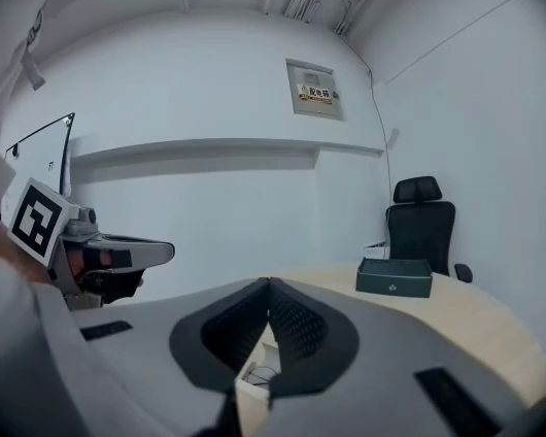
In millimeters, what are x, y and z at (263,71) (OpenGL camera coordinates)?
(-64, 1031, -823)

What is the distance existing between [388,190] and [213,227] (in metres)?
1.430

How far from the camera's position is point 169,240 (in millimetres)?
865

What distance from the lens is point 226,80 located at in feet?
2.512

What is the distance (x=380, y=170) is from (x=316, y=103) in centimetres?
77.7

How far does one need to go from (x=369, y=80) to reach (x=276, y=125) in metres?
1.263

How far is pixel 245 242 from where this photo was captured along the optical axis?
993 mm

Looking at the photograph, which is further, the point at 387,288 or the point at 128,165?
the point at 128,165

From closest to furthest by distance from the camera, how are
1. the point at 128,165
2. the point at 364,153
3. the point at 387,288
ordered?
the point at 387,288 → the point at 128,165 → the point at 364,153

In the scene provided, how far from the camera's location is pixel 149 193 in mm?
819

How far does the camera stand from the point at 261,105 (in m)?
0.834

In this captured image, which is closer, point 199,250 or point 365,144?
point 199,250

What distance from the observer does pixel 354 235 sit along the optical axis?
110.4cm

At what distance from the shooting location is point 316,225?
1123 millimetres

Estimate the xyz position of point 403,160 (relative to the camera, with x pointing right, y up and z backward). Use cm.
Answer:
(107.2, 44.9, -100.6)

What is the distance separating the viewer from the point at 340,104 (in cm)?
102.9

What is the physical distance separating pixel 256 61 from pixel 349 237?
1483 mm
